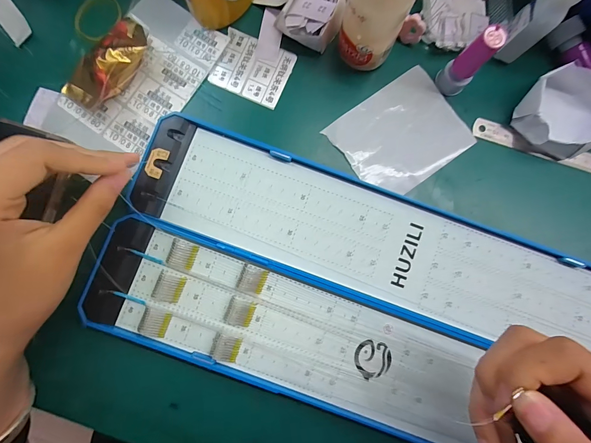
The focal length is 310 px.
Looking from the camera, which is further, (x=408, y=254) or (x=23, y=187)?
(x=408, y=254)

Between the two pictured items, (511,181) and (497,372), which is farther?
(511,181)

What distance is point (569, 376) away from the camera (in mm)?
141

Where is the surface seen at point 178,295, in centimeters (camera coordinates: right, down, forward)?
(-9.1, 5.7, 23.9)

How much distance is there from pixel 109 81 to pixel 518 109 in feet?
1.067

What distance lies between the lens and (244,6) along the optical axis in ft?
0.858

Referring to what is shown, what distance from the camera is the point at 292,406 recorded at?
0.239 meters

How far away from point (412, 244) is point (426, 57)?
6.38 inches

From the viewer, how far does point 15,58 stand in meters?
0.253

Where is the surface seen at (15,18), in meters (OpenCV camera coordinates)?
(-0.235, -0.171, 0.258)

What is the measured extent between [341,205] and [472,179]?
0.119 meters

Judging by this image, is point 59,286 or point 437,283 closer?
point 59,286

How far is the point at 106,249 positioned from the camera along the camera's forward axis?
0.767ft

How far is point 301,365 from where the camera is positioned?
238mm

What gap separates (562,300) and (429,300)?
11.1 centimetres

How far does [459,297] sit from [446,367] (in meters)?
0.055

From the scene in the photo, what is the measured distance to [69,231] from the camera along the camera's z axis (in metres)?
0.189

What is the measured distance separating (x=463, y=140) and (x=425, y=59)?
0.078 meters

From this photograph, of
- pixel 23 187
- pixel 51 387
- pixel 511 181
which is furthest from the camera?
pixel 511 181

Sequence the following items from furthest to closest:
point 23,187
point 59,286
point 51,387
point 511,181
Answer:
point 511,181 → point 51,387 → point 59,286 → point 23,187

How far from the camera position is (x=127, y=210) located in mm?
239

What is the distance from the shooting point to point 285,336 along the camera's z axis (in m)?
0.240

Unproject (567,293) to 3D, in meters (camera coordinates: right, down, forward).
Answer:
(0.222, 0.058, 0.250)
